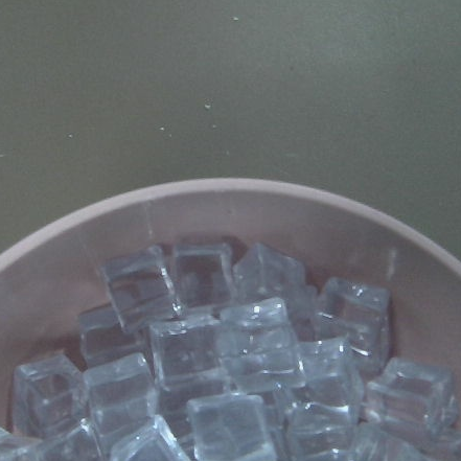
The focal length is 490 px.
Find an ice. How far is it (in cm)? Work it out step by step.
Location: (48, 387)
Edge pixels: (49, 358), (49, 436)
Size in pixels = 436 - 358 = 78 px
Actual size ~ 2.6 cm
Depth = focal length * actual size / size in pixels = 490 * 2.6 / 78 = 16.3 cm
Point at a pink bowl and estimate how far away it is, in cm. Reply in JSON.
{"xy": [14, 314], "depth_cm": 14.6}
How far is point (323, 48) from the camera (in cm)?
25.3
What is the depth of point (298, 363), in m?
0.162
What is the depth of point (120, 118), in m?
0.233
